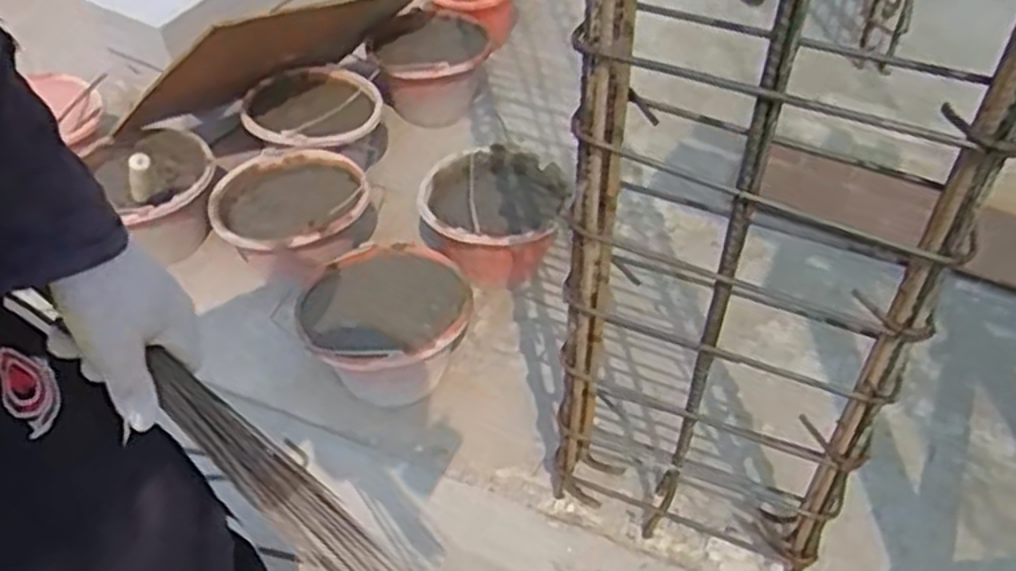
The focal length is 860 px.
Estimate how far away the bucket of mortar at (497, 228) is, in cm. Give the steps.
Edge pixels: (416, 201), (569, 201)
Real size ≈ 26.3 cm
Apparent size = 569 - 416 = 153 px
Distance = focal length * real size / apparent size = 860 * 26.3 / 153 = 147.8 cm
